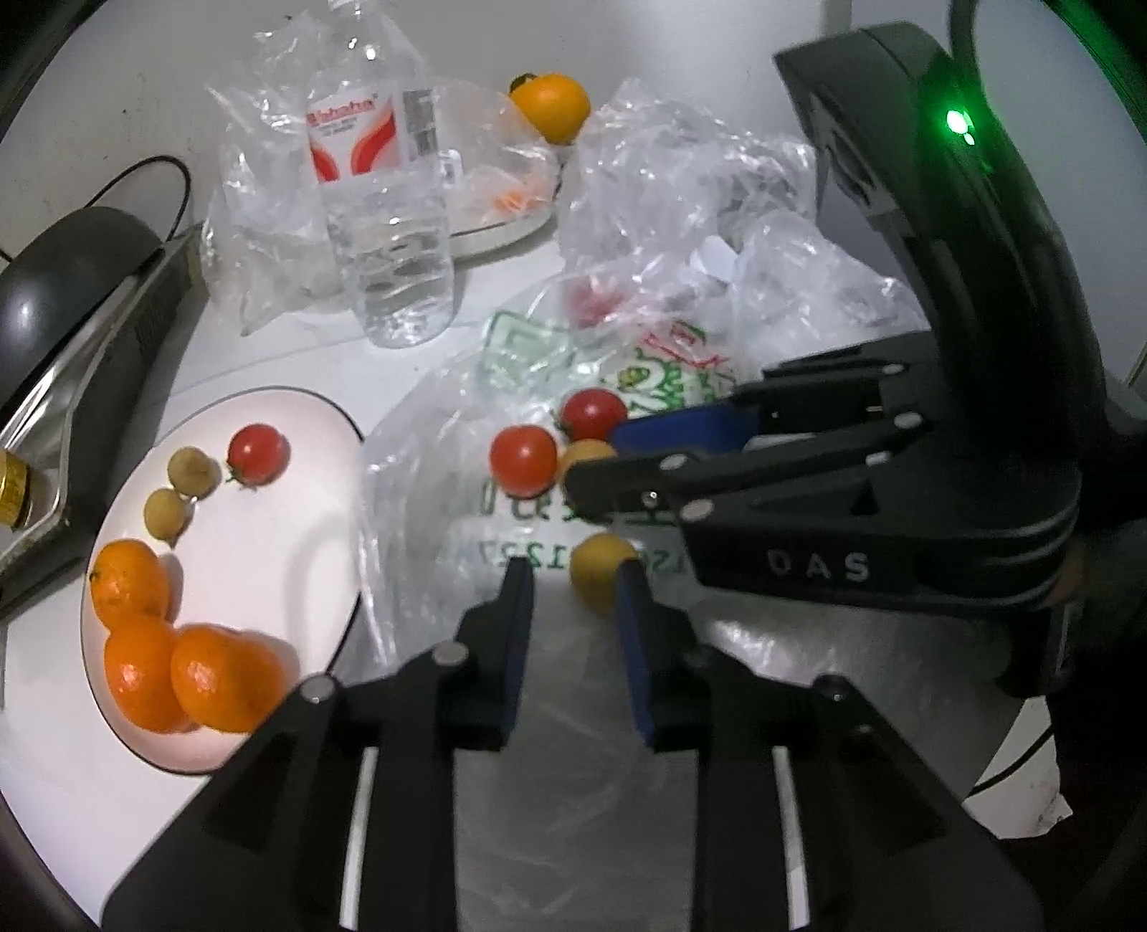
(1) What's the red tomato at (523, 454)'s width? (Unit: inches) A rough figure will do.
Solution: 1
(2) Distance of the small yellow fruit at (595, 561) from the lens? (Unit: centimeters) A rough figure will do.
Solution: 13
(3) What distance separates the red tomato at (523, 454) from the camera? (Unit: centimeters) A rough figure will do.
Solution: 16
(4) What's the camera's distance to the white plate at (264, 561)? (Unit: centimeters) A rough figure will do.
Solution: 15
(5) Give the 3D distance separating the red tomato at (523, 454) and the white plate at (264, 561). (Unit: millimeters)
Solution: 118
